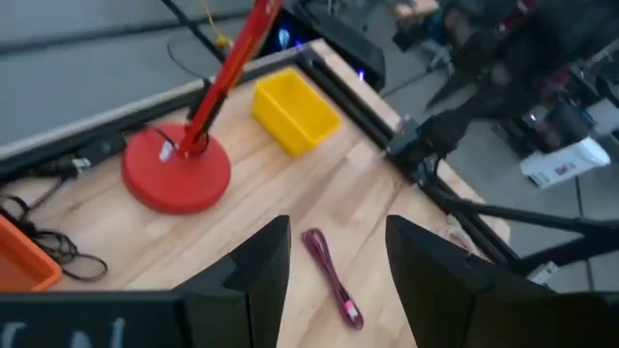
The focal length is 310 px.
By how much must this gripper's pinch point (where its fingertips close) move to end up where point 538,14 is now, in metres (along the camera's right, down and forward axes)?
(0.190, -0.162, 0.164)

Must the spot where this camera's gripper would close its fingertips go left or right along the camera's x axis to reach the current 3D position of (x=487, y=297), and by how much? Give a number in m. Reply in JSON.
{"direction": "right", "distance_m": 0.022}

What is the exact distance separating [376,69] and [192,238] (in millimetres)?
1167

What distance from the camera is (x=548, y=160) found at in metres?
3.29

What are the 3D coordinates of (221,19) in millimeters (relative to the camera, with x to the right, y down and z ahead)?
(-627, -1094, 2164)

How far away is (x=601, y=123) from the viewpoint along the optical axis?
11.151ft

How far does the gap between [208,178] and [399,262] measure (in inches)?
15.91

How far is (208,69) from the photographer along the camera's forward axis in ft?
6.00

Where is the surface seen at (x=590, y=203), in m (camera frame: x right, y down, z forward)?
(3.223, 0.307, 3.586)

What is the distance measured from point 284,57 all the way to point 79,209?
524mm

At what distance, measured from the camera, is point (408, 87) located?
303.1 centimetres

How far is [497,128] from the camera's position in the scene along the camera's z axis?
376.0cm

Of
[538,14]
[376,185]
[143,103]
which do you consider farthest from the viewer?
[376,185]

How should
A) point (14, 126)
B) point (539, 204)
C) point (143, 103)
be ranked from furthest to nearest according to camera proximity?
point (539, 204), point (14, 126), point (143, 103)

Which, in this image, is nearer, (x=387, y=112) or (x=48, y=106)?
(x=387, y=112)

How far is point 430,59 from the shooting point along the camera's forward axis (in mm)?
3742

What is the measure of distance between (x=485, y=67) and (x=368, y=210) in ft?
1.21

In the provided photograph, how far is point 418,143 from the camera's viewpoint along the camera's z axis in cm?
71.4

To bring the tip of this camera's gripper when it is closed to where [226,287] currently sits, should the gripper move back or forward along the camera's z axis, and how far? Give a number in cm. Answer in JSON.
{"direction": "back", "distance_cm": 5.0}

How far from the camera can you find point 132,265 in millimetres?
372

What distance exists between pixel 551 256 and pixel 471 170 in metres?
2.37

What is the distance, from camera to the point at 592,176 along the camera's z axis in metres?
4.12

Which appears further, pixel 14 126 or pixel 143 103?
pixel 14 126

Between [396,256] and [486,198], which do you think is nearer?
[396,256]

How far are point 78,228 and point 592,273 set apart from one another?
376.6 cm

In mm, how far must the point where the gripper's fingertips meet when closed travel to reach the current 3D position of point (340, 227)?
466

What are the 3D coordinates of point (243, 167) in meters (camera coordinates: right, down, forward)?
(-0.116, -0.016, 0.530)
